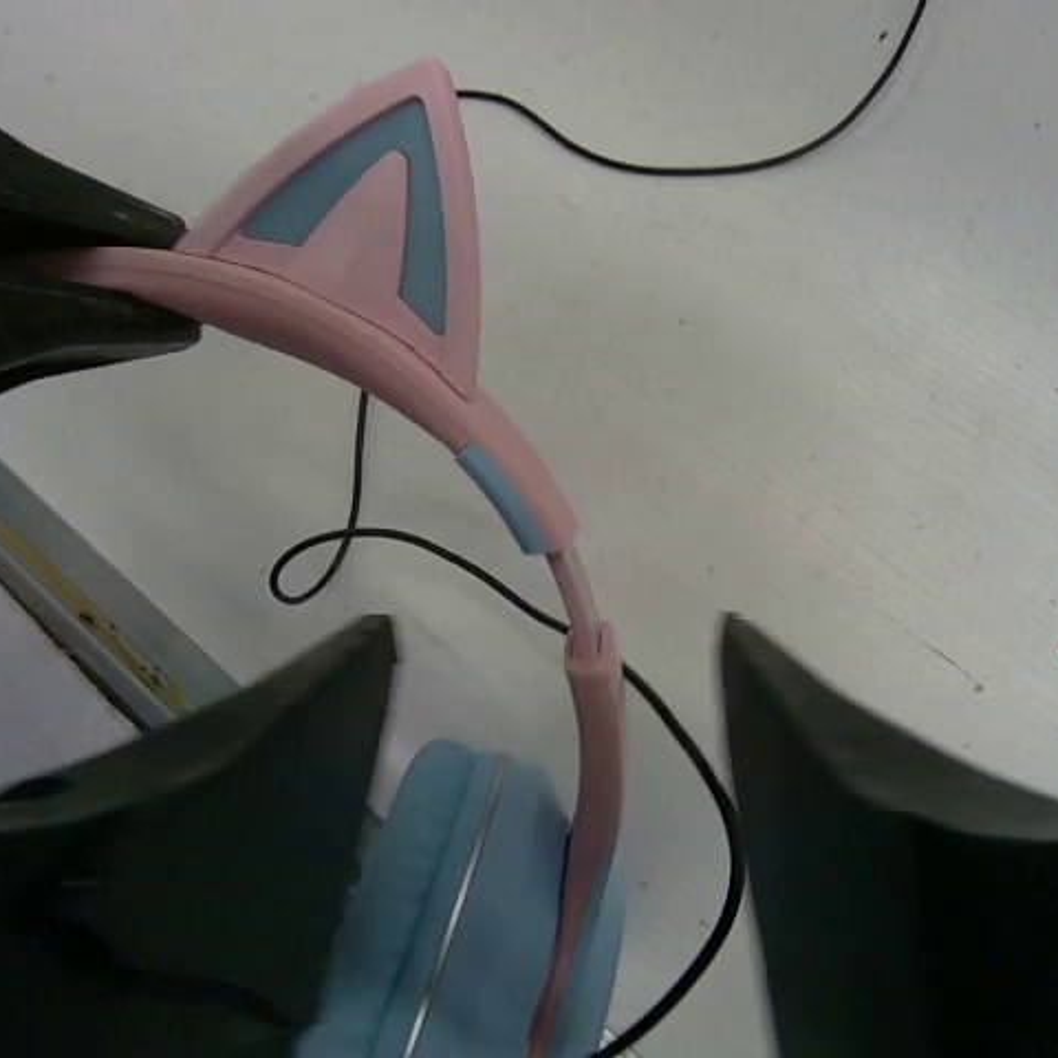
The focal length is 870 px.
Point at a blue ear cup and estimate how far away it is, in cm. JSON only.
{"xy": [441, 953], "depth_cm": 14.6}
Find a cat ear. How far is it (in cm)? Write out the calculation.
Position in the image: (358, 210)
Edge pixels: (335, 300), (450, 77)
Size in the image = √((450 - 335)² + (300 - 77)²) = 251 px
True size ≈ 3.9 cm
Depth = focal length · true size / size in the image = 870 · 3.9 / 251 = 13.5 cm
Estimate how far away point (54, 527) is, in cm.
33.1
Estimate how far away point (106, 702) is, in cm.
31.6
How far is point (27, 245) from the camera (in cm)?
12.7
